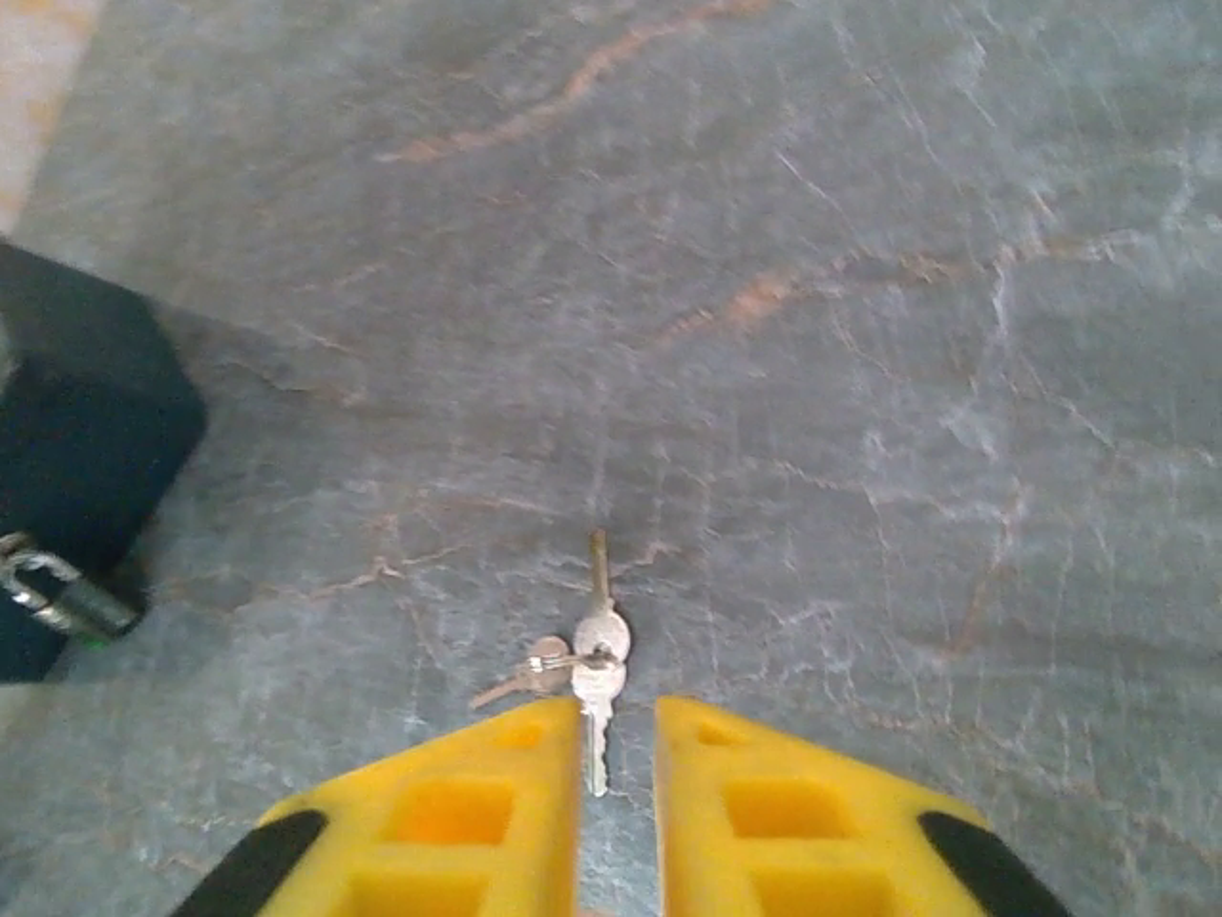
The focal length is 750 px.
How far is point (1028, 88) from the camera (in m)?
0.180
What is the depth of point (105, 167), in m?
0.443
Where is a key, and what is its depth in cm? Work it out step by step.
Location: (600, 677)
Edge pixels: (598, 656), (598, 795)
Size in the image = 795 − 656 = 139 px
Physical size ≈ 3.6 cm
Distance = focal length × physical size / size in the image = 750 × 3.6 / 139 = 19.4 cm
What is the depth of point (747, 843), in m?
0.060
